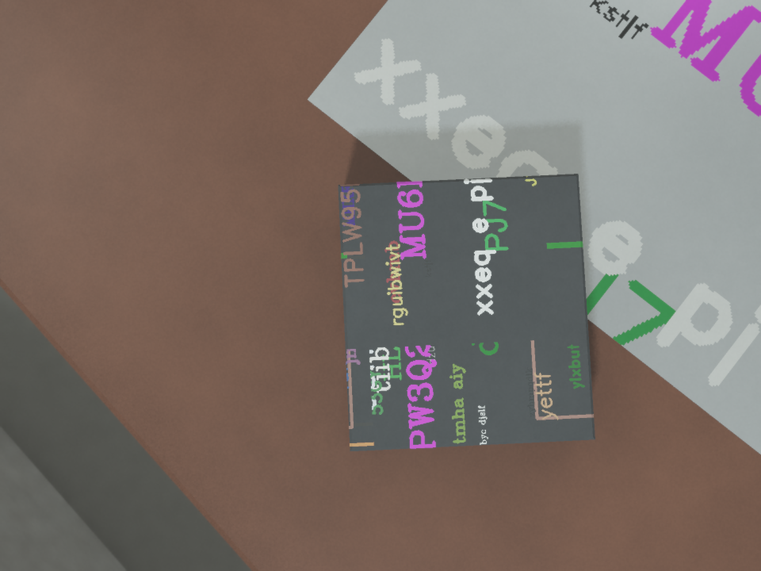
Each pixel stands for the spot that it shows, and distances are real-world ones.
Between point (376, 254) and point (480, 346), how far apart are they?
0.042 m

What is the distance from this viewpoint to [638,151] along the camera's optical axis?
1.305 feet

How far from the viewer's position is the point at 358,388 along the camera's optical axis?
0.361m

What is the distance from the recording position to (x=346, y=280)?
1.193 feet

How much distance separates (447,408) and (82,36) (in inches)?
6.83

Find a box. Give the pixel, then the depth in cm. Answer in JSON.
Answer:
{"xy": [465, 312], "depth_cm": 36.3}

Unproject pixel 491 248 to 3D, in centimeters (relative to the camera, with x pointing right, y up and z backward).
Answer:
(3.3, 1.1, -36.5)

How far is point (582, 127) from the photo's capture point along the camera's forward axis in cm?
39.8

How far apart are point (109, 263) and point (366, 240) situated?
3.53 inches

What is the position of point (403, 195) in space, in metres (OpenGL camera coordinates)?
(0.007, 0.027, -0.366)

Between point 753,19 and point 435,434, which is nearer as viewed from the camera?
point 435,434

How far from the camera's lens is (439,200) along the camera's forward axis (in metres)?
0.366

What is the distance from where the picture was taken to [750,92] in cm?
40.0

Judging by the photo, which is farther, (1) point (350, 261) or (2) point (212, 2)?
(2) point (212, 2)

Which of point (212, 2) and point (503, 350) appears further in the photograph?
point (212, 2)

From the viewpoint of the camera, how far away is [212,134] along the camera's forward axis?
39.9 cm

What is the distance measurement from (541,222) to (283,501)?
0.121 m

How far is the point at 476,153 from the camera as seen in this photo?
15.65 inches
